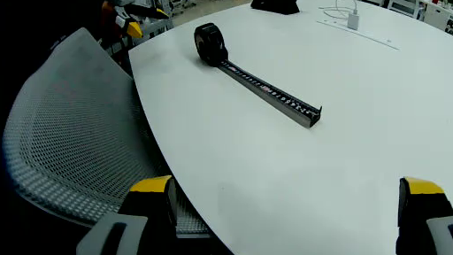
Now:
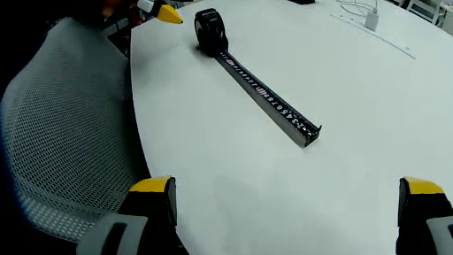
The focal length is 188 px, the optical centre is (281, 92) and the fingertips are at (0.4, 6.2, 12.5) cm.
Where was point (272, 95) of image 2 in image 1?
[274, 90]
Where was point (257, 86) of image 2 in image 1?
[260, 85]
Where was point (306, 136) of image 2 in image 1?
[310, 118]
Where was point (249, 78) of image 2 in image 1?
[251, 79]
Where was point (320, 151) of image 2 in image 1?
[324, 130]
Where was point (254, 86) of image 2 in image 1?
[257, 85]
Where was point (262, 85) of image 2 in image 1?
[264, 83]
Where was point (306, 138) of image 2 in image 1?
[310, 119]
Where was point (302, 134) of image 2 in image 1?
[306, 116]
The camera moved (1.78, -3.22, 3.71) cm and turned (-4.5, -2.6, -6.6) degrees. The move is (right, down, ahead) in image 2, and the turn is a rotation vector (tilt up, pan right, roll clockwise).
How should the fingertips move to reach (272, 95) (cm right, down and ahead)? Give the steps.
In image 1: (274, 90)
Lens distortion: small
Corrected for the turn = (274, 90) rotated by (4.5, 2.6, 6.6) degrees = (284, 75)
Shift in y = 75 − 95 = -20 px
Pixels from centre = 75 − 92 = -17 px
Depth = (focal length × move down − pixels from centre × move ahead) / shift = (188 × (-3.22) − (-17) × 3.71) / (-20) = (-605.36 − (-63.07)) / (-20) = -542.29 / (-20) = 27.1 cm
Right of the camera = (x − centre x) × depth / focal length = (272 − 281) × 27.1 / 188 = -1.3 cm
Down from the camera = (y − centre y) × depth / focal length = (95 − 92) × 27.1 / 188 = 0.4 cm
From the fingertips = (right, down, depth) − fingertips = (-1.3, 0.4, 27.1) − (0.4, 6.2, 12.5) = (-1.7, -5.8, 14.6) cm
Between the fingers? no
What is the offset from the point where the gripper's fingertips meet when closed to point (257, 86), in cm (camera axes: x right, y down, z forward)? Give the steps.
In image 1: (260, 85)
Lens distortion: small
Corrected for the turn = (260, 85) rotated by (4.5, 2.6, 6.6) degrees = (270, 68)
Shift in y = 68 − 86 = -18 px
Pixels from centre = 68 − 92 = -24 px
Depth = (focal length × move down − pixels from centre × move ahead) / shift = (188 × (-3.22) − (-24) × 3.71) / (-18) = (-605.36 − (-89.04)) / (-18) = -516.32 / (-18) = 28.7 cm
Right of the camera ≈ -3.8 cm
Down from the camera ≈ -1.0 cm
From the fingertips = (right, down, depth) − fingertips = (-3.8, -1.0, 28.7) − (0.4, 6.2, 12.5) = (-4.2, -7.2, 16.2) cm
Between the fingers? no
